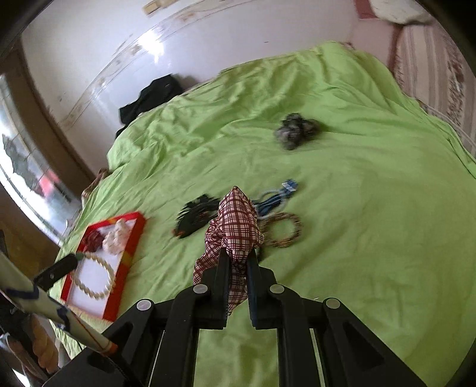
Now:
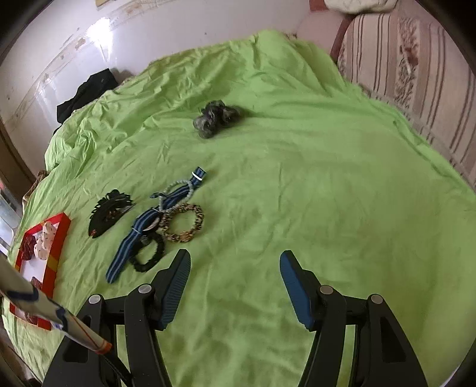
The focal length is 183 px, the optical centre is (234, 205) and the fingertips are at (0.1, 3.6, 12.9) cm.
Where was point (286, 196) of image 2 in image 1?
[368, 210]
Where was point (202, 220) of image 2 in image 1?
[300, 229]
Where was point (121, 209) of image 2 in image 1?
[208, 213]
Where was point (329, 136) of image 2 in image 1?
[398, 154]
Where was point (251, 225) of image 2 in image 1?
[341, 235]
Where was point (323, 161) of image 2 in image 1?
[395, 179]
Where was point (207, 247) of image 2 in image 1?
[305, 253]
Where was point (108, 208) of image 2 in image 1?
[198, 211]
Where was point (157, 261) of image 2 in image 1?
[257, 264]
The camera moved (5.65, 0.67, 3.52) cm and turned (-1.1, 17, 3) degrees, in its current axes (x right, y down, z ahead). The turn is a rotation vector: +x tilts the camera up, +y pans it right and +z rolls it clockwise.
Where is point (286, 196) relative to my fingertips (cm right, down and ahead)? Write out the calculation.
Same point in image 1: (368, 210)
Lens distortion: too large to triangulate
Estimated depth ≈ 22.2 cm
Right of the camera ≈ 6.5 cm
Down from the camera ≈ -1.2 cm
From the fingertips = (right, down, depth) - fingertips = (6.5, -1.2, 22.2) - (0.1, 3.6, 12.9) = (6.4, -4.8, 9.3) cm
Between the fingers? no
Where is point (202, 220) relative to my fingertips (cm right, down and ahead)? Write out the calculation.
Same point in image 1: (300, 229)
Lens distortion: too large to triangulate
Estimated depth ≈ 22.4 cm
Right of the camera = (x - centre x) * depth / focal length = (202 - 234) * 22.4 / 183 = -3.9 cm
Down from the camera = (y - centre y) * depth / focal length = (220 - 205) * 22.4 / 183 = 1.8 cm
From the fingertips = (right, down, depth) - fingertips = (-3.9, 1.8, 22.4) - (0.1, 3.6, 12.9) = (-4.0, -1.8, 9.5) cm
Between the fingers? no
